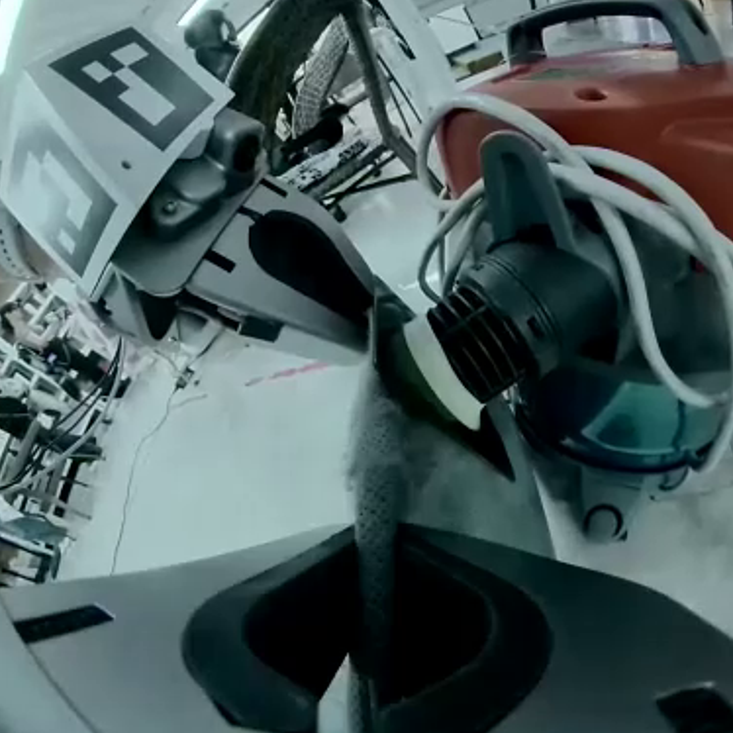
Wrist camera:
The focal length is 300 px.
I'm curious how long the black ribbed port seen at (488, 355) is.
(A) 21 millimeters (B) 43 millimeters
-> B
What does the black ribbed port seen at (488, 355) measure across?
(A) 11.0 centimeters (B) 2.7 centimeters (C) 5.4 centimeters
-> B
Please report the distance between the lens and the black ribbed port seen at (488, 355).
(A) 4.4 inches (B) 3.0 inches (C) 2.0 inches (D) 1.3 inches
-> A
